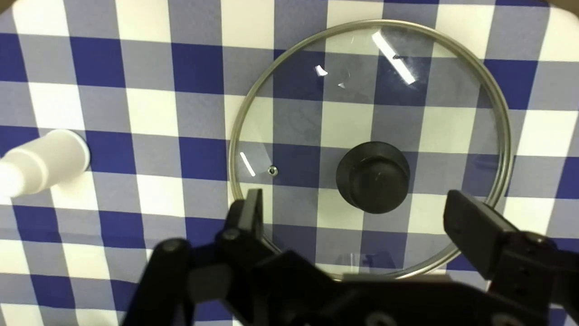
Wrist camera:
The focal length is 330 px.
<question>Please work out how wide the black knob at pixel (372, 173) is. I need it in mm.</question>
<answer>roughly 59mm</answer>
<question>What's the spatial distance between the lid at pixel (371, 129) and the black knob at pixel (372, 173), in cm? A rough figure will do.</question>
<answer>Approximately 6cm.</answer>
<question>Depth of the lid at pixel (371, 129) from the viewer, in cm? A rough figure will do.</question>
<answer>The lid at pixel (371, 129) sits about 30cm away.</answer>
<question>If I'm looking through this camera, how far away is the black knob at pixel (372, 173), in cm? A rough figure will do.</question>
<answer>25cm from the camera.</answer>
